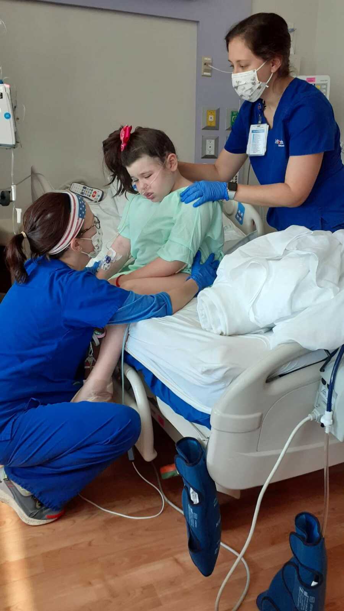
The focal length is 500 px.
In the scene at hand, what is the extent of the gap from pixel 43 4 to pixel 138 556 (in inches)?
107

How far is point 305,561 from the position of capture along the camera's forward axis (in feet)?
3.51

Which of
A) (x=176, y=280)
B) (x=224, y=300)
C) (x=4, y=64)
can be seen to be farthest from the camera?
(x=4, y=64)

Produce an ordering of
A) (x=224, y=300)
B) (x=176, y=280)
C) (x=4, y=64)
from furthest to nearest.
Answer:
(x=4, y=64) → (x=176, y=280) → (x=224, y=300)

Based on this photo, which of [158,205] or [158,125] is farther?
[158,125]

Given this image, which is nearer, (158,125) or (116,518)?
(116,518)

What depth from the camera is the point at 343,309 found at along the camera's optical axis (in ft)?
4.14

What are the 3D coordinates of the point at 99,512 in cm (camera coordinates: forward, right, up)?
(162, -23, -67)

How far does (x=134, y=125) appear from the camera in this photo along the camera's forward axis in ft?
10.1

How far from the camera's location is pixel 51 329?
59.0 inches

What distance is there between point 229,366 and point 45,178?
6.33ft

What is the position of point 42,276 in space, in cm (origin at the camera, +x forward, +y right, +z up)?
(149, -39, 9)

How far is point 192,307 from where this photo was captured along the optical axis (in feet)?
5.46

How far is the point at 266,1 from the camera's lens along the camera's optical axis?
10.6ft

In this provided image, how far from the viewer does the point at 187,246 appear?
1.75m

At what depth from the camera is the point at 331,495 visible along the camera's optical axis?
1.69m

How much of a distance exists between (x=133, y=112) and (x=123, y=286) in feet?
5.59

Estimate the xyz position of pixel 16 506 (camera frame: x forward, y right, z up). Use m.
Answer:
(1.57, -0.49, -0.63)

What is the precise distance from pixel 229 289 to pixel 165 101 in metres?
2.07

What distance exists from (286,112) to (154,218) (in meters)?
0.61

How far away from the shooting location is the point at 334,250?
1.41m

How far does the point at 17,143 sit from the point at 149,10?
1.27 metres

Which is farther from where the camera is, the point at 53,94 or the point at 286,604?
the point at 53,94
